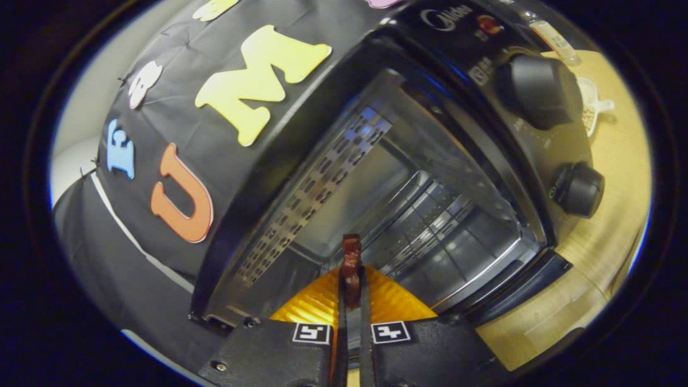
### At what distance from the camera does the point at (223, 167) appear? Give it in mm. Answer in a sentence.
The point at (223, 167) appears at a camera distance of 456 millimeters.

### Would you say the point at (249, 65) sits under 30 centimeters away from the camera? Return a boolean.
false

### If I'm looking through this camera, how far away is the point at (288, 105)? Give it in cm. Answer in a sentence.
The distance between the lens and the point at (288, 105) is 41.5 centimeters.

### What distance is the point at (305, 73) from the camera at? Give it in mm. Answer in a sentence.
From the viewpoint of this photo, the point at (305, 73) is 391 millimeters away.

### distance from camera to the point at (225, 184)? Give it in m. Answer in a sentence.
The point at (225, 184) lies at roughly 0.467 meters from the camera.

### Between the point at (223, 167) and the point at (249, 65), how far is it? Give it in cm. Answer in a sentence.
The actual distance between the point at (249, 65) and the point at (223, 167) is close to 32.2 centimeters.

